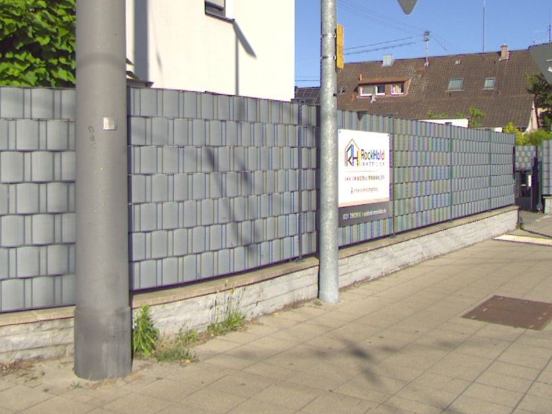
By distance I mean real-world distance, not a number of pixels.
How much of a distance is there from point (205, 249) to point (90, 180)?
1476 millimetres

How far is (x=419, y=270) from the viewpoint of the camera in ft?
28.2

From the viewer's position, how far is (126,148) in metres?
4.73

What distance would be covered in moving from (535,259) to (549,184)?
1004cm

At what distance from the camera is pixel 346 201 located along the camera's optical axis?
7.43 metres

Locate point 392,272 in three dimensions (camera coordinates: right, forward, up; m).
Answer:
(1.34, 8.38, -0.73)

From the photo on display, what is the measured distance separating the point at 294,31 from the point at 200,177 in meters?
12.8

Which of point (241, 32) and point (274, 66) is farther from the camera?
point (274, 66)

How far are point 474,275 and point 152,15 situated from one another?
6.91 metres

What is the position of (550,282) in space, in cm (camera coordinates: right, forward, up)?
(299, 809, -79)

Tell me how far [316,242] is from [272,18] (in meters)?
10.4

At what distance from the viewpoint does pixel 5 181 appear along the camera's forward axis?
422 centimetres

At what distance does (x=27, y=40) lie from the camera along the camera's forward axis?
5.71 m

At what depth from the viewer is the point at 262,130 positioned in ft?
19.2

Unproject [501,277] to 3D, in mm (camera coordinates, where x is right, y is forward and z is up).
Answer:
(2544, 8293, -757)

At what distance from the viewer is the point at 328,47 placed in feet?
21.5

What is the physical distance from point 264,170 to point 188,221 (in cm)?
105

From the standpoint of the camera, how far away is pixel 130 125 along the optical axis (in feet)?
13.5

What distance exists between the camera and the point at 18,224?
4259 mm

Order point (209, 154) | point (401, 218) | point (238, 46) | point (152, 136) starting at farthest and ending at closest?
point (238, 46), point (401, 218), point (209, 154), point (152, 136)

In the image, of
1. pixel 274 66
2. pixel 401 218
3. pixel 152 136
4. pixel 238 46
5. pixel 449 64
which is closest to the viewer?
pixel 152 136

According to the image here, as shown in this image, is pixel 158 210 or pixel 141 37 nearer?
pixel 158 210

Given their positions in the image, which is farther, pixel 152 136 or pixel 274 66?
pixel 274 66
